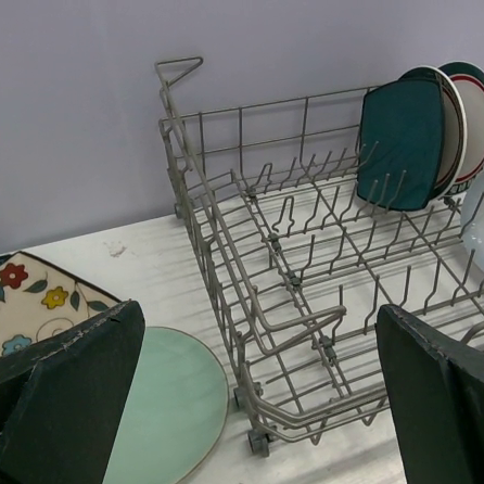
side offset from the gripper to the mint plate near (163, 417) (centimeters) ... left: 12.0
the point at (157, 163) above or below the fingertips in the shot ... above
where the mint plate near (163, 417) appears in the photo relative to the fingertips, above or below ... below
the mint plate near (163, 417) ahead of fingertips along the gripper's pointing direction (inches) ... 3.5
